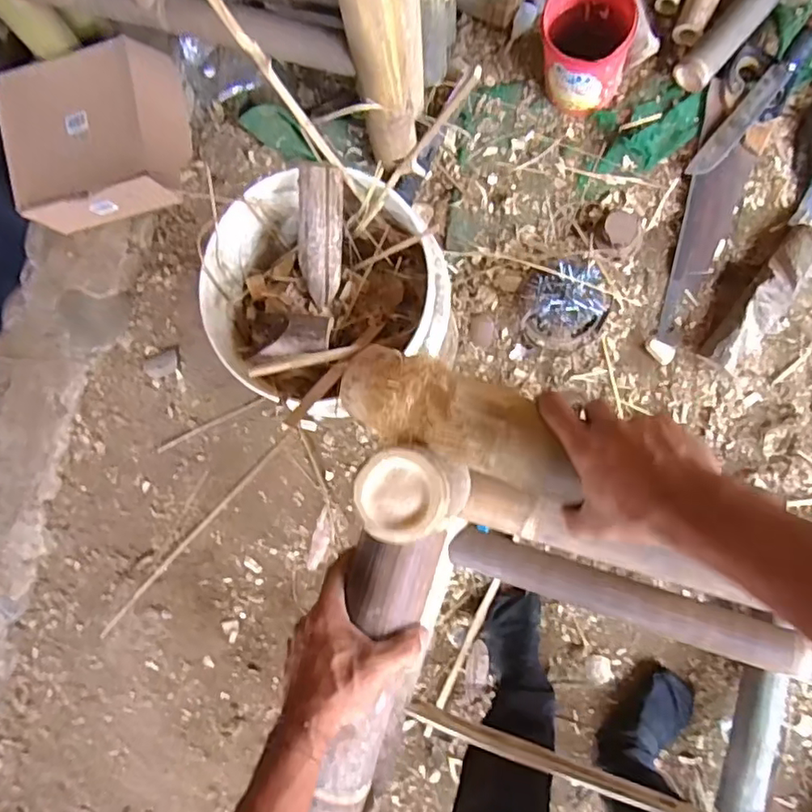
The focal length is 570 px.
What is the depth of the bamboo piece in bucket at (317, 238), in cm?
72.3
